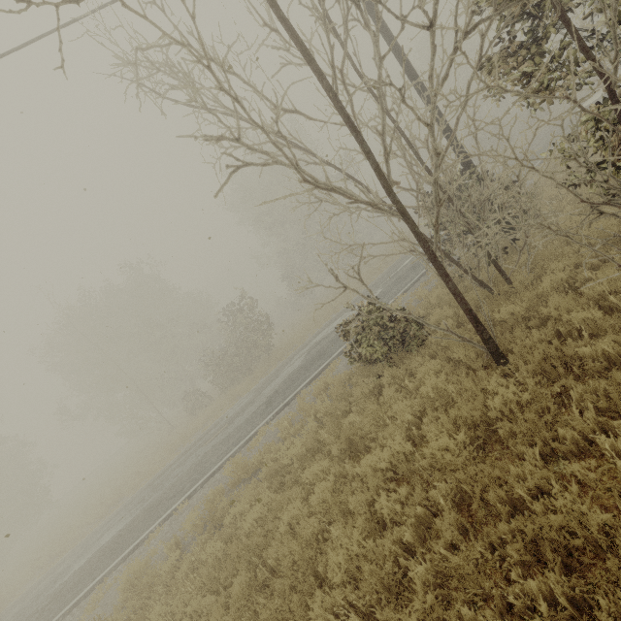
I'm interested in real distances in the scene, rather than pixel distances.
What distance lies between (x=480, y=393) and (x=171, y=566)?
25.5 feet

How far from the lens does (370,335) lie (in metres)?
8.34

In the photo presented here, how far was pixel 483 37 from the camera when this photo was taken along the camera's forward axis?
4043 mm

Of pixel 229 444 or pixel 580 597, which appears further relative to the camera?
pixel 229 444

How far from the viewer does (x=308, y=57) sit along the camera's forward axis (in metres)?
4.73

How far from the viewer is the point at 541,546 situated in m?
2.94

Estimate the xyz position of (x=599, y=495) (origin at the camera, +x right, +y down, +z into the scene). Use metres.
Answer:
(3.05, 1.95, 3.28)

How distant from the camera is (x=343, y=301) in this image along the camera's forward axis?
24.1 m

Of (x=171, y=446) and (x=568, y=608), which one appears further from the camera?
(x=171, y=446)

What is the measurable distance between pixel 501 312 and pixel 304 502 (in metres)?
5.47

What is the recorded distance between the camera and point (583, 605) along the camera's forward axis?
2.66 meters

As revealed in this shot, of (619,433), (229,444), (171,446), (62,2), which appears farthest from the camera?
(171,446)

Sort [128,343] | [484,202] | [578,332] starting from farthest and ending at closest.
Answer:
[128,343]
[484,202]
[578,332]

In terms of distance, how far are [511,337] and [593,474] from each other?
10.8 ft

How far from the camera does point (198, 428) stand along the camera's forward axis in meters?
20.3

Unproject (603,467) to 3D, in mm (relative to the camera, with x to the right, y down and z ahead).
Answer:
(3202, 1715, 3398)

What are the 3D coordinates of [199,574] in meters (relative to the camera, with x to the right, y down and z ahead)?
(-2.34, 5.57, 6.54)

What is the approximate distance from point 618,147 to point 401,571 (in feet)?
19.9

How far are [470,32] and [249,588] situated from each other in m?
8.28

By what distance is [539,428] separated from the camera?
13.3 ft

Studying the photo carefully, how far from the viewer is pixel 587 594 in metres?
2.65

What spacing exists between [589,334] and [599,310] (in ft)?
2.10
